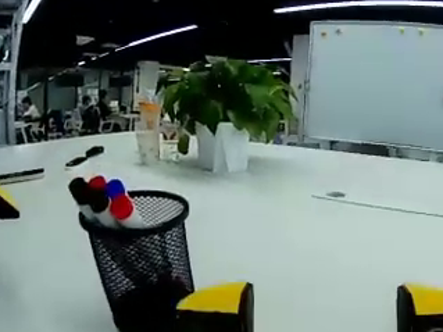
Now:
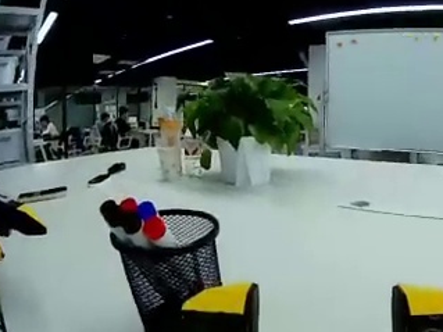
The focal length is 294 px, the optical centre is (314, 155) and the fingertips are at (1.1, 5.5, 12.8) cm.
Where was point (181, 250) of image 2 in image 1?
[148, 231]
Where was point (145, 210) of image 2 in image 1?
[113, 188]
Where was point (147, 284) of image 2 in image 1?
[114, 266]
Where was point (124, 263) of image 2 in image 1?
[92, 244]
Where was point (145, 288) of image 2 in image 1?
[112, 271]
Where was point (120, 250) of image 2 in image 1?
[88, 231]
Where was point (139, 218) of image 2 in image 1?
[106, 196]
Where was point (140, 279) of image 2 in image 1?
[108, 262]
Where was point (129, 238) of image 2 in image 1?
[96, 217]
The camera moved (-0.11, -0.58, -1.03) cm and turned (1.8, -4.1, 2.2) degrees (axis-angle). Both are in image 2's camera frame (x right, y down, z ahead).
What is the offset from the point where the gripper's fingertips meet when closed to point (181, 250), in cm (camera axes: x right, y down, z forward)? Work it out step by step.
Same point in image 1: (148, 231)
Lens distortion: too large to triangulate
Depth ≈ 16.7 cm
Right of the camera ≈ -8.6 cm
Down from the camera ≈ 6.1 cm
From the fingertips = (right, down, depth) - fingertips = (-8.6, 6.1, 16.7) - (1.1, 5.5, 12.8) = (-9.7, 0.6, 3.9) cm
Would closing now pinch that exact spot? no
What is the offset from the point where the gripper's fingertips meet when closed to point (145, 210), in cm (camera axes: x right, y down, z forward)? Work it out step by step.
Same point in image 1: (113, 188)
Lens distortion: too large to triangulate
Depth ≈ 16.5 cm
Right of the camera ≈ -11.0 cm
Down from the camera ≈ 3.6 cm
From the fingertips = (right, down, depth) - fingertips = (-11.0, 3.6, 16.5) - (1.1, 5.5, 12.8) = (-12.1, -1.9, 3.7) cm
Would closing now pinch that exact spot? no
